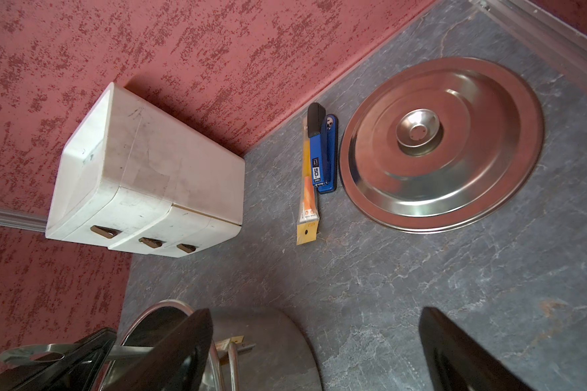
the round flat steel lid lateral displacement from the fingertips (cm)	17.2 to the right
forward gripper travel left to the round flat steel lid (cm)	23.6
